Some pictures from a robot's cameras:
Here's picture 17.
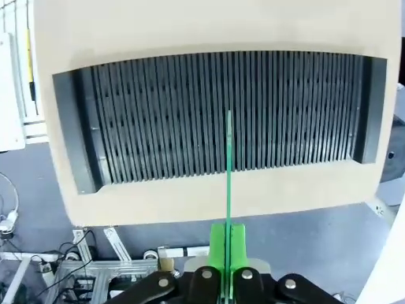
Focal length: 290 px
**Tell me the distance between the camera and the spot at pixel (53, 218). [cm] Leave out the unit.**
146.5

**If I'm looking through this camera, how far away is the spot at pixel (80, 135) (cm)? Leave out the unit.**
36.1

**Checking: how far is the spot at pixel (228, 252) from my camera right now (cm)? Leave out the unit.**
12.2

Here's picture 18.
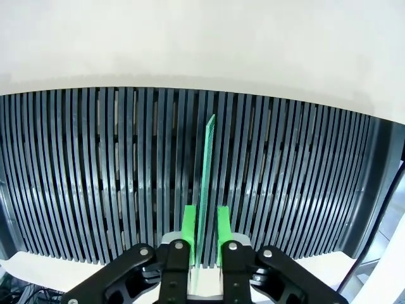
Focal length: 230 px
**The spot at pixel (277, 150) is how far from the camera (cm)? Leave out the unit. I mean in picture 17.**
42.2

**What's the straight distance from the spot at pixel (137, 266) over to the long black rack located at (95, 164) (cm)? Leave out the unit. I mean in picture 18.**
11.8

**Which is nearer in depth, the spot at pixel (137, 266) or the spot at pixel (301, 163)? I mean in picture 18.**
spot at pixel (137, 266)

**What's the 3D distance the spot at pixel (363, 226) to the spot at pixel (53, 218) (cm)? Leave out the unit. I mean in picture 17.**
201.8

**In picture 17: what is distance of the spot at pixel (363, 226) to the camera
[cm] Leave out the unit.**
169.5

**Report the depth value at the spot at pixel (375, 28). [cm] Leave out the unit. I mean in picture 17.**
37.6

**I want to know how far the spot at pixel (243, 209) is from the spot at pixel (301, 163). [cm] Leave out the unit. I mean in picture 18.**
7.1

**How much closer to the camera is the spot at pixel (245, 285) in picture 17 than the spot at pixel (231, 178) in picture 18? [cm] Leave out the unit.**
10.2

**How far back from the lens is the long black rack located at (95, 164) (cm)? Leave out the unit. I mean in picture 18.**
17.8

